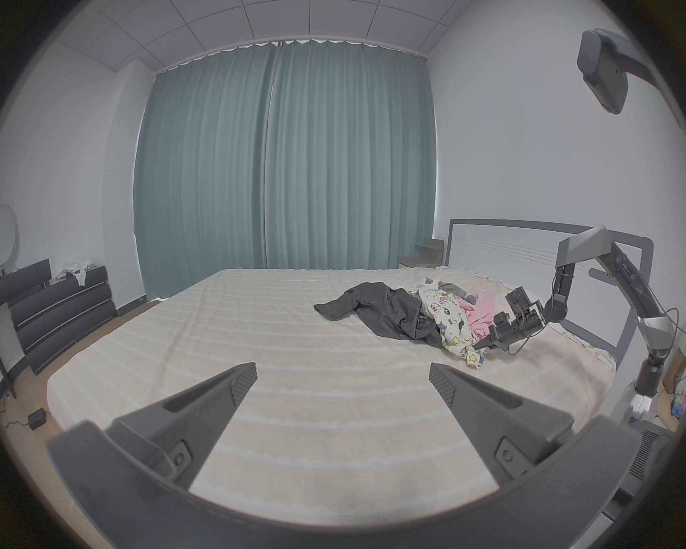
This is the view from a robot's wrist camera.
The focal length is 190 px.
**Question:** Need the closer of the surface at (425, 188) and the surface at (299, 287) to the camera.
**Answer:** The surface at (299, 287) sits closer.

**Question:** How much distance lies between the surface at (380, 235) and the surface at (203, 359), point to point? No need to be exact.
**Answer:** Estimated: 1.7 m.

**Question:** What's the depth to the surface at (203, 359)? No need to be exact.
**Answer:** Estimated at 0.4 m.

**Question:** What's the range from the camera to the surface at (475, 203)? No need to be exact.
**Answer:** Depth: 1.2 m.

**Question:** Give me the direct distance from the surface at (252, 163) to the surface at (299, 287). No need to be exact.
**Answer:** Close to 1.3 m.

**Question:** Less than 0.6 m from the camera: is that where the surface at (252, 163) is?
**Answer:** Nope.

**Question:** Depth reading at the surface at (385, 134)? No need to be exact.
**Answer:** It's about 1.5 m away.

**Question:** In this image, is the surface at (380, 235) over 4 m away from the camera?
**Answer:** Nope.

